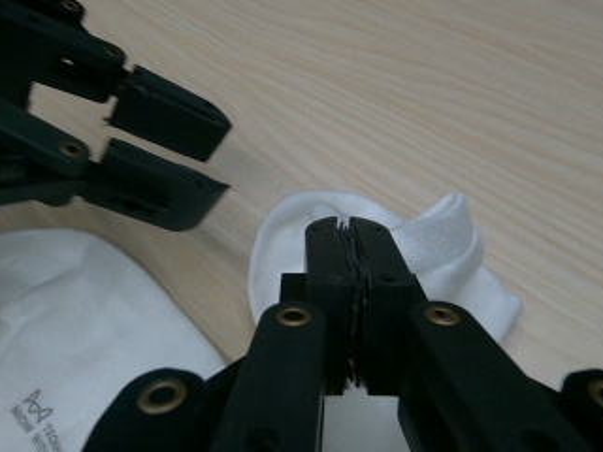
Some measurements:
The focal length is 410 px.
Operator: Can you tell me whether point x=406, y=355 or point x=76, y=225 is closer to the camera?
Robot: point x=406, y=355
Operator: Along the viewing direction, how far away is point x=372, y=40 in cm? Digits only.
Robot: 26.5
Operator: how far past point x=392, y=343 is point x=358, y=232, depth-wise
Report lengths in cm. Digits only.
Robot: 2.0
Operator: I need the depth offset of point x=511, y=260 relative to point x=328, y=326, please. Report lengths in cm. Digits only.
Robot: 9.5
